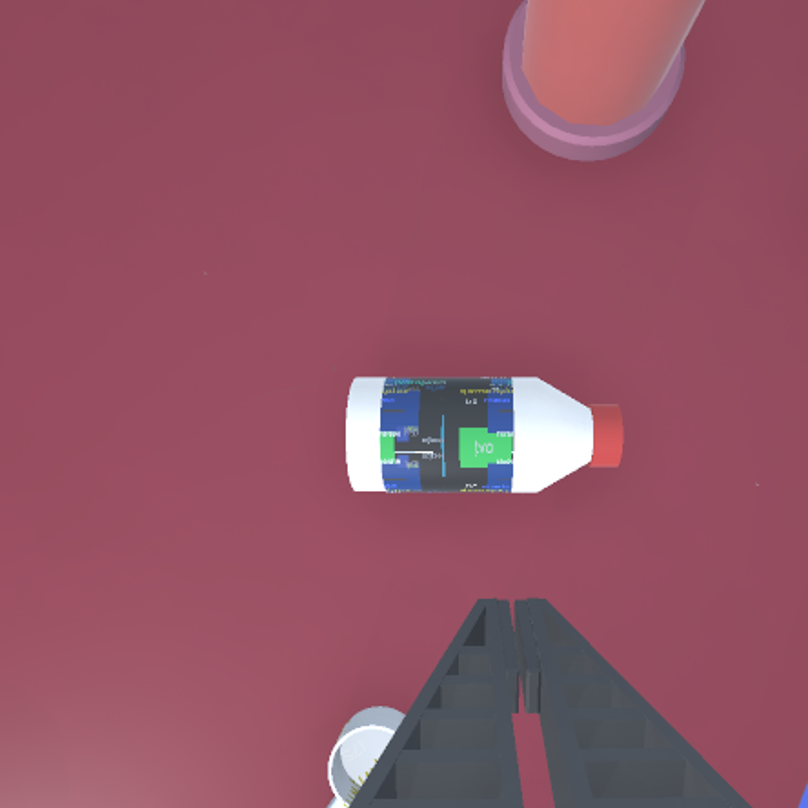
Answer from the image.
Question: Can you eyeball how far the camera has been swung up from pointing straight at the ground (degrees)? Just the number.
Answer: 7

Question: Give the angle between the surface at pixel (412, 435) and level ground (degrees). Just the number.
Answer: 2

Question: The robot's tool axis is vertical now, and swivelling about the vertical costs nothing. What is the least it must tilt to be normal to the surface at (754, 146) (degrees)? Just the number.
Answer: 0

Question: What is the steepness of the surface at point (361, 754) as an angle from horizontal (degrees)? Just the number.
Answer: 0

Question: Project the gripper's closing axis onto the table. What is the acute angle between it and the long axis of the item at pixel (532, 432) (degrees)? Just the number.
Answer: 0

